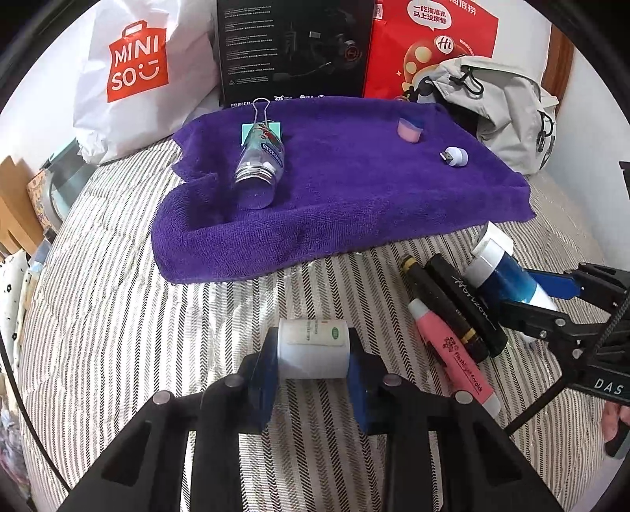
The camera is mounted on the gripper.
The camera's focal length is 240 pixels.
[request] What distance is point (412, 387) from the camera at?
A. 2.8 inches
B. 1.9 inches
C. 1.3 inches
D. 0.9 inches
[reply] A. 2.8 inches
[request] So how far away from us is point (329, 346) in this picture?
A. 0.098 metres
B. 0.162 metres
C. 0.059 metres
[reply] A. 0.098 metres
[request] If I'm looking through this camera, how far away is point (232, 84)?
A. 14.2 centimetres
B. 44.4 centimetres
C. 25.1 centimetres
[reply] C. 25.1 centimetres
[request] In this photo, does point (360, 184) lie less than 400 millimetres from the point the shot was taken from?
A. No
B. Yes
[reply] B. Yes
